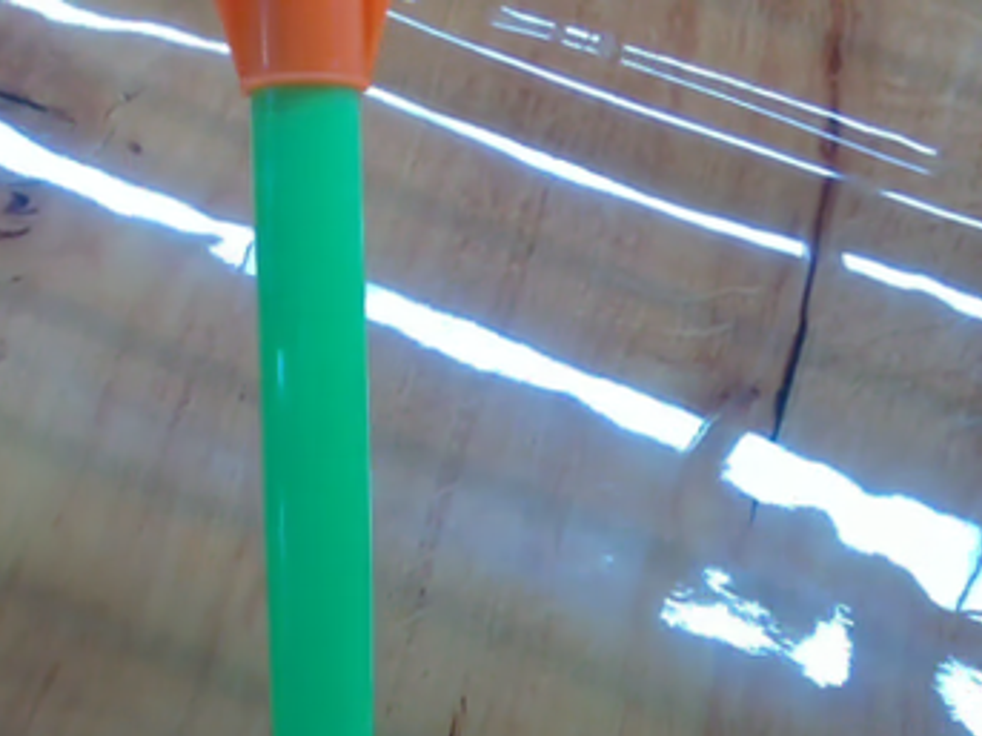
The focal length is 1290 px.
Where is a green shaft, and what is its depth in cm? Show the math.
Position in the image: (310, 153)
Opposite edges: (265, 497), (368, 494)
Span in the image = √((368 - 265)² + (497 - 494)²) = 103 px
True span ≈ 1.1 cm
Distance from the camera = focal length × true span / span in the image = 1290 × 1.1 / 103 = 13.8 cm
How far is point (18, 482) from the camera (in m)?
0.348
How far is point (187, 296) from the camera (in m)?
0.375
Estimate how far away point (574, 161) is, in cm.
40.4
